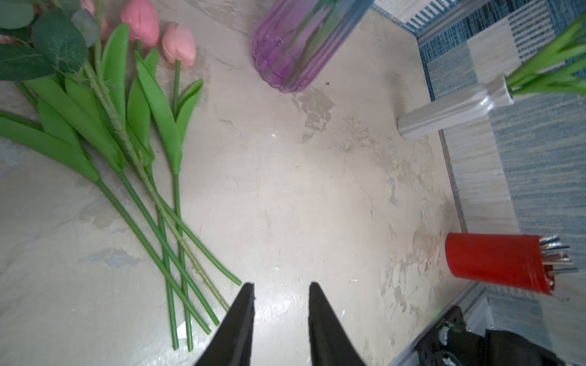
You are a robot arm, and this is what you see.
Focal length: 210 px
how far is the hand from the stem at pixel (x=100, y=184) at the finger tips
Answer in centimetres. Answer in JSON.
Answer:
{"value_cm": 19.2}
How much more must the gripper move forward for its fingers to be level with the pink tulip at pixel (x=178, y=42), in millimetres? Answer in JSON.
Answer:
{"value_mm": 198}
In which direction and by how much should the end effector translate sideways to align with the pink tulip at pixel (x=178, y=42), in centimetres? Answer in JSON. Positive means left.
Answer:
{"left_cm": 11.4}
